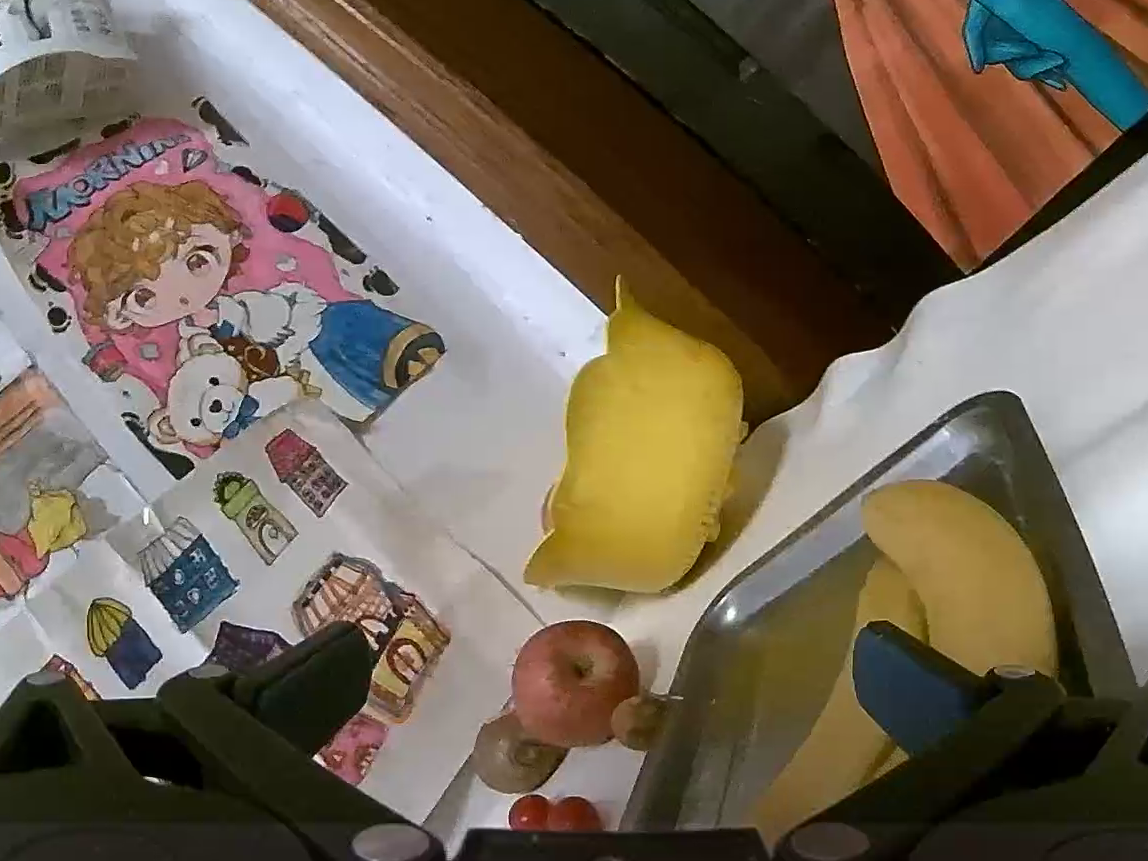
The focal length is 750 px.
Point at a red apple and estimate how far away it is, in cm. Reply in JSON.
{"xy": [578, 673], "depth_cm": 38.8}
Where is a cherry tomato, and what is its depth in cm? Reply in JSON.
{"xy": [533, 808], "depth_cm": 35.6}
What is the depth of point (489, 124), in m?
0.579
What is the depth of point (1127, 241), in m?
0.303
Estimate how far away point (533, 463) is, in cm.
60.9
